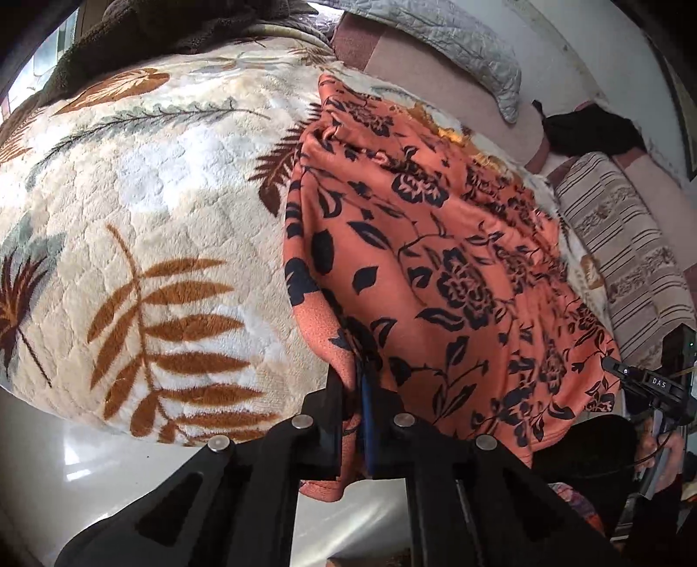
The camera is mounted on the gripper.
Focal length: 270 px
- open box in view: N.
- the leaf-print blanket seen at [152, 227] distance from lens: 12.2 cm.
